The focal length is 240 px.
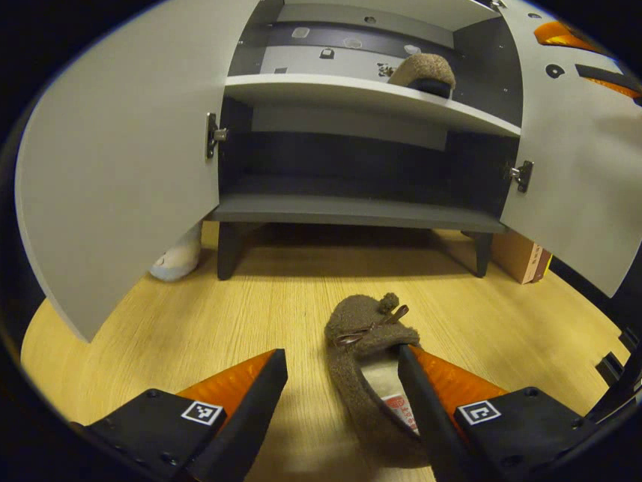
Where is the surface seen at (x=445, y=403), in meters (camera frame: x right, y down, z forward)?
(0.052, 0.080, 0.070)

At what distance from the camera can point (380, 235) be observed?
1.913 feet

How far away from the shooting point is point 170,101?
15.2 centimetres

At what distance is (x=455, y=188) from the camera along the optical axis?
55.1 cm

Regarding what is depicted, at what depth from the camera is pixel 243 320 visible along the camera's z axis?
30.1 centimetres

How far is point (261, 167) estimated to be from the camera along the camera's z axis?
61.2cm

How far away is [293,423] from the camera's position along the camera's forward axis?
16.6cm

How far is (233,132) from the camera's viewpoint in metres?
0.387

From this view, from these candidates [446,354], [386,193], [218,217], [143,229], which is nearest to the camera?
[143,229]

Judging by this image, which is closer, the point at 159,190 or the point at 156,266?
the point at 159,190

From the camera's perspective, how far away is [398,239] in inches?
22.20

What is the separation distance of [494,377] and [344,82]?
0.468m

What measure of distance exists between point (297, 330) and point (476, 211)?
16.35 inches

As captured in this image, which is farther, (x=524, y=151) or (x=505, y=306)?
(x=505, y=306)

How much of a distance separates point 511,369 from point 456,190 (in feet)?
1.664

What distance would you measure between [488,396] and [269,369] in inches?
4.57

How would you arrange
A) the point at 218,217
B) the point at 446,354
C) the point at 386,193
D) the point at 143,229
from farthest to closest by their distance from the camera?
1. the point at 386,193
2. the point at 218,217
3. the point at 446,354
4. the point at 143,229

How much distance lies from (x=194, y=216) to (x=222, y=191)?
0.155 meters

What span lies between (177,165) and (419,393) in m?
0.288

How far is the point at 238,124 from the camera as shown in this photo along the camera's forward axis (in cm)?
41.2

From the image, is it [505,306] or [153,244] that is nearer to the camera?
[153,244]

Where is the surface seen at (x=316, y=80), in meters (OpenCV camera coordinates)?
(-0.011, -0.228, 0.237)

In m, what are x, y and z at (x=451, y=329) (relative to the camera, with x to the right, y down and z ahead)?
(0.187, 0.146, 0.288)
